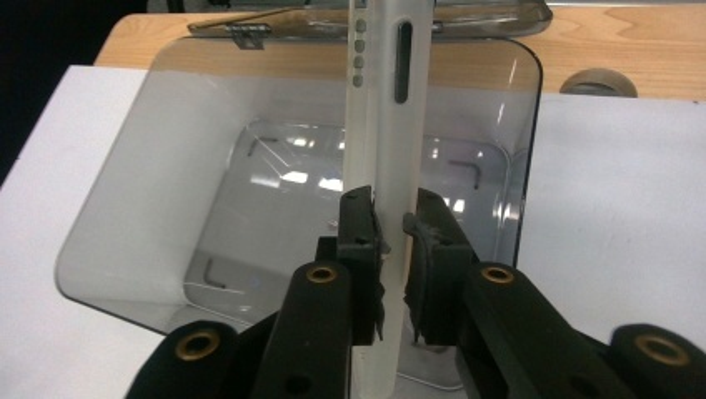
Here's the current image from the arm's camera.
The distance from the camera to point (322, 150) is 29.2 cm.
Between point (335, 363) and point (460, 273), the greater distance from the camera belongs to point (460, 273).
The picture puts point (77, 115) at a depth of 39.5 cm.
The depth of point (265, 256) is 27.5 cm.
